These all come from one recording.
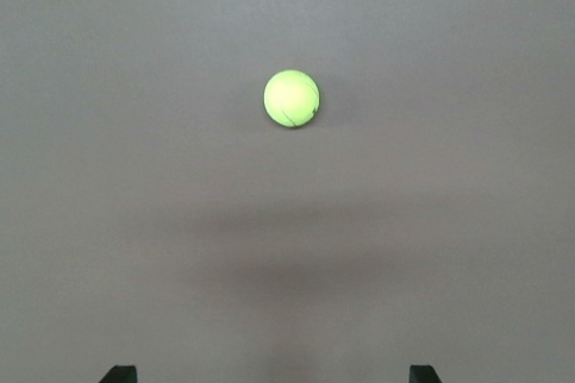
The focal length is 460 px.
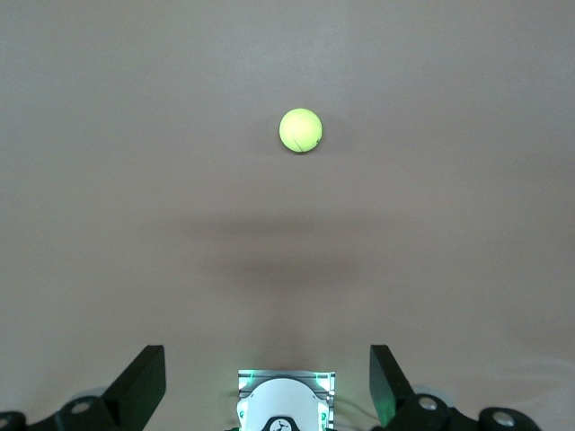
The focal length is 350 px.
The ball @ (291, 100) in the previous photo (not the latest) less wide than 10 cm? yes
